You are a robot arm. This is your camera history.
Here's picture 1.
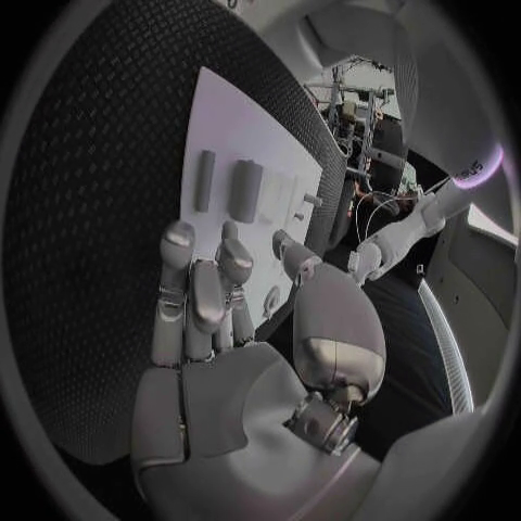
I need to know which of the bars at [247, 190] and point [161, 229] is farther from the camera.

The bars at [247, 190].

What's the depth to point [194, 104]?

4.0 inches.

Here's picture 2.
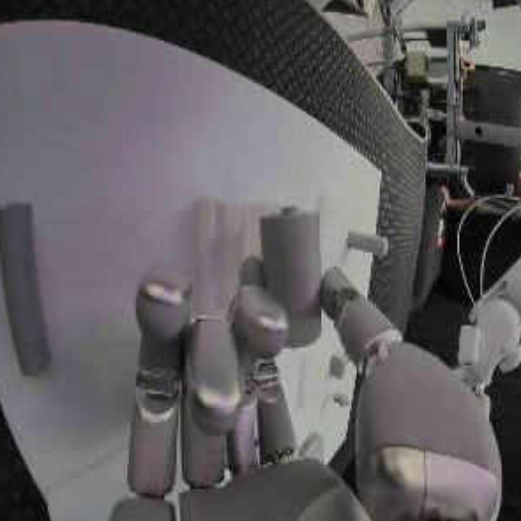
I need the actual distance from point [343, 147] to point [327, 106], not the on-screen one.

1.6 inches.

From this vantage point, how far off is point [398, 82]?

42.0 inches.

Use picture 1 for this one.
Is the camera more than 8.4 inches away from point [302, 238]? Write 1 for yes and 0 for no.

1

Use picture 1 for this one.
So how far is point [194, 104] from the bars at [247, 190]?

3.7 inches.

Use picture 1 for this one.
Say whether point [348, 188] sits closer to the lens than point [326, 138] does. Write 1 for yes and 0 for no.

0

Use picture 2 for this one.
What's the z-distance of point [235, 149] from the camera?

5.6 inches.

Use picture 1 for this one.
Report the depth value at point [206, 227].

6.6 inches.

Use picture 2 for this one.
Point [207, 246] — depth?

5.4 inches.

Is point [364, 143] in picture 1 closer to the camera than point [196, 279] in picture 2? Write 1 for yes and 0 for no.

0

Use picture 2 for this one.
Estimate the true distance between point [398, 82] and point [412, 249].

39.7 inches.

